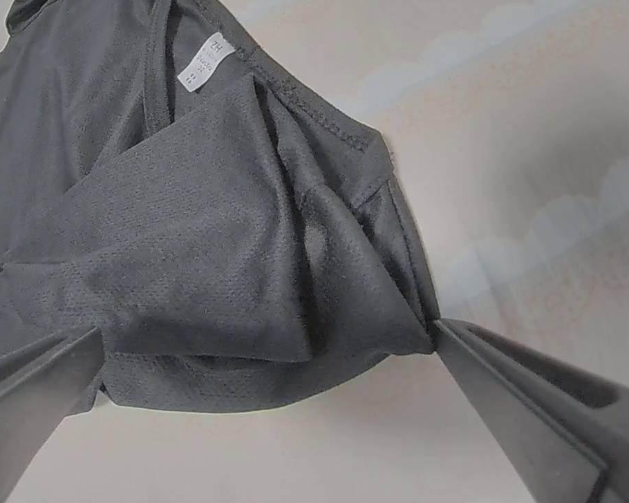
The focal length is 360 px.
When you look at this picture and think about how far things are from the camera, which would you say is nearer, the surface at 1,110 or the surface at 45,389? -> The surface at 45,389
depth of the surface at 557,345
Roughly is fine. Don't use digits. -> Four inches
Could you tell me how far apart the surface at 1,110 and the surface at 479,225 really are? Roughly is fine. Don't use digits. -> Thirteen inches
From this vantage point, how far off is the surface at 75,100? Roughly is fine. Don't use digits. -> Six inches
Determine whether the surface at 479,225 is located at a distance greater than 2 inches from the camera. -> Yes
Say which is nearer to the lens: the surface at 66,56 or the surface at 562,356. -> The surface at 562,356
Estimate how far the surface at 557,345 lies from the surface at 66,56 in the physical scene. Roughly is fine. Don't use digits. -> Eleven inches
